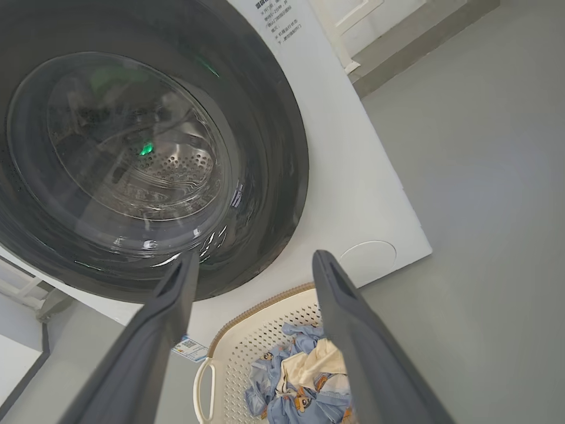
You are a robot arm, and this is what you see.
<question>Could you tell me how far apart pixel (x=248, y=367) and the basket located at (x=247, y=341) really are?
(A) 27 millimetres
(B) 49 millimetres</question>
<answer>B</answer>
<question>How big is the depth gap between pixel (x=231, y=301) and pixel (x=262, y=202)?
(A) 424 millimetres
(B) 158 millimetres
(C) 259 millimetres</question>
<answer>B</answer>
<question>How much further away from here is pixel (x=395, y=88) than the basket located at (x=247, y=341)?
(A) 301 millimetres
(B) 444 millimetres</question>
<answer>B</answer>
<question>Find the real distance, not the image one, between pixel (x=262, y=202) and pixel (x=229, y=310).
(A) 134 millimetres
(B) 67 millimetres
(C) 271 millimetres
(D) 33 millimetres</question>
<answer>C</answer>
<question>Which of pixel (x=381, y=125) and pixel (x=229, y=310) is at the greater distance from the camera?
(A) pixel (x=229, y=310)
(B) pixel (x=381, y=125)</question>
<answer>B</answer>
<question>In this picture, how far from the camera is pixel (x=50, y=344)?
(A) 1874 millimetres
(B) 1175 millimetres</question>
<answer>B</answer>
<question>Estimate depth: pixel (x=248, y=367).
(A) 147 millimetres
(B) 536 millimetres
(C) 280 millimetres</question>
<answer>B</answer>
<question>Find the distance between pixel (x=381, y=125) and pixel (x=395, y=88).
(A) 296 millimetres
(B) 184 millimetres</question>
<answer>B</answer>
